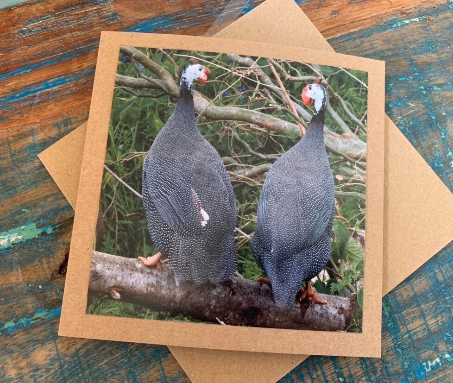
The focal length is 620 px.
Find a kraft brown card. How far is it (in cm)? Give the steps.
Pixel: (214, 201)
Endpoints: (114, 32), (330, 354)
Apparent size = sqrt((330 - 114)**2 + (354 - 32)**2) = 388 px
True size ~ 19.0 cm
Depth = focal length * true size / apparent size = 620 * 19.0 / 388 = 30.4 cm
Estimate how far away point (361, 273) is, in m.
0.31
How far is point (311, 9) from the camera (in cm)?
33.4
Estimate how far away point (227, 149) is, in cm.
30.8
